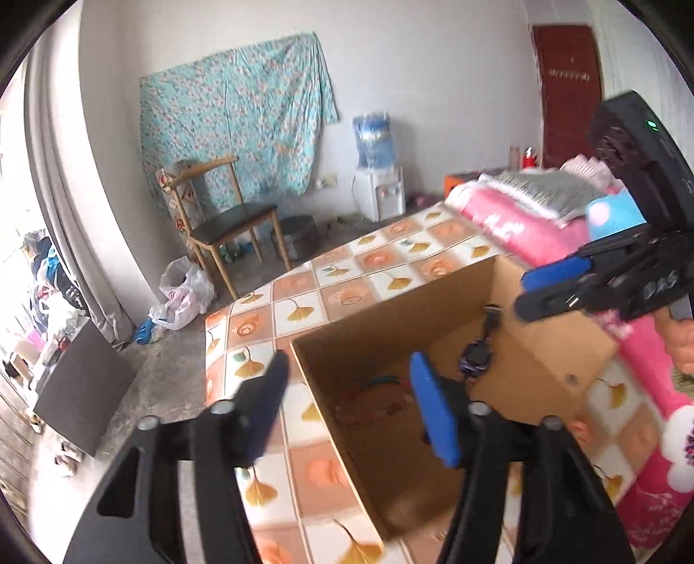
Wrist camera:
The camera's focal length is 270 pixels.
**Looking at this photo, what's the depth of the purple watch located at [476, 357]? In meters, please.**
0.32 m

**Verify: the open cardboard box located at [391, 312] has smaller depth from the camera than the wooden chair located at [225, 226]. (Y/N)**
Y

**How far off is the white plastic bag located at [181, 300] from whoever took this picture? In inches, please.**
48 in

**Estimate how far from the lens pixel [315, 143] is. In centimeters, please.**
155 cm

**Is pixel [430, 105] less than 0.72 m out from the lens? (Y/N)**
N

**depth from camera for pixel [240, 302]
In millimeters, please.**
544 mm

